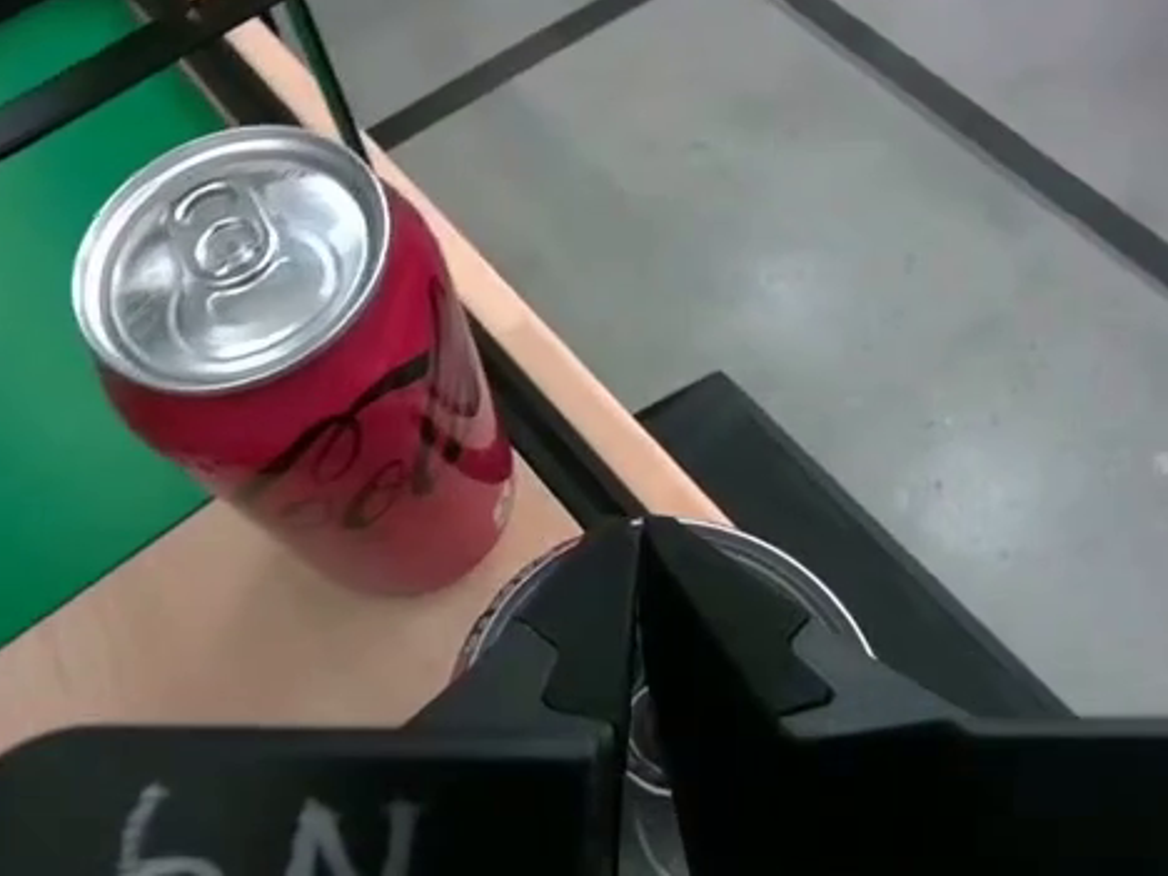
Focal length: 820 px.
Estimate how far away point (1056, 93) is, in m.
1.425
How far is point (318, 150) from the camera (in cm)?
14.2
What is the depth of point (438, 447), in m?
0.166
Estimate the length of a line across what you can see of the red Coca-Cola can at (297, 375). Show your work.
Real span ≈ 5.9 cm
Opposite edges: (203, 482), (427, 230)
Span in the image = √((427 - 203)² + (482 - 230)²) = 337 px
